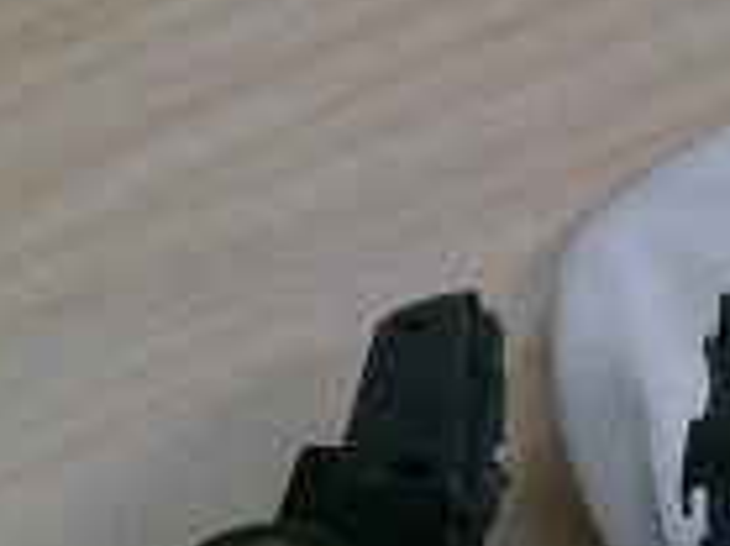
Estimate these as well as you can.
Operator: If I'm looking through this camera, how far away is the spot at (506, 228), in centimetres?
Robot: 13.7 centimetres
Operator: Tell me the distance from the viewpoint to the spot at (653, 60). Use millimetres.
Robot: 153 millimetres
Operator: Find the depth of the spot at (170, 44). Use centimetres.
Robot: 14.7 centimetres
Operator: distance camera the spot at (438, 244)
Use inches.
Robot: 5.3 inches
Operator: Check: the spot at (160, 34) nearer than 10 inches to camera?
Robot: yes
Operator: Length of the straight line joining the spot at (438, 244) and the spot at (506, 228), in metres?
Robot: 0.009 metres
